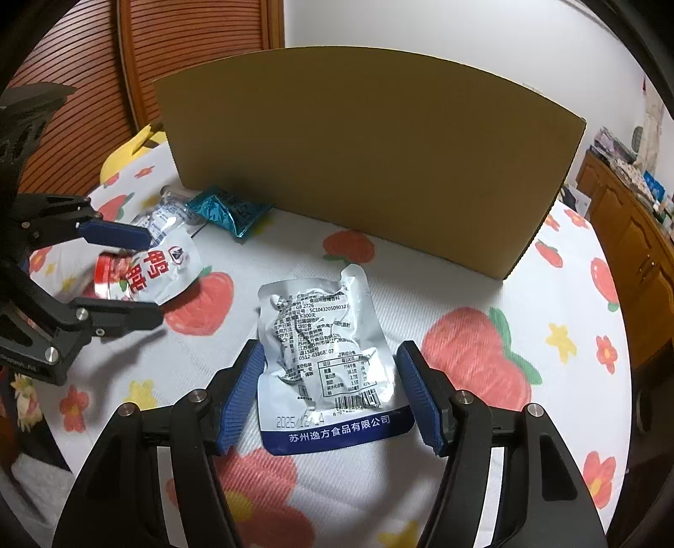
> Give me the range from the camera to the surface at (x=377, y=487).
8 cm, roughly.
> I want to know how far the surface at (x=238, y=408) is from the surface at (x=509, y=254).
It comes to 17 cm.
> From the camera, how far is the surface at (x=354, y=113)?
Its depth is about 11 cm.
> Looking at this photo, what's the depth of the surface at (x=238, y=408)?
8 cm from the camera.
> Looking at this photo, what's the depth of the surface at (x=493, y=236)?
About 13 cm from the camera.
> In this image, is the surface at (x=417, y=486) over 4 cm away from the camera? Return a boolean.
True
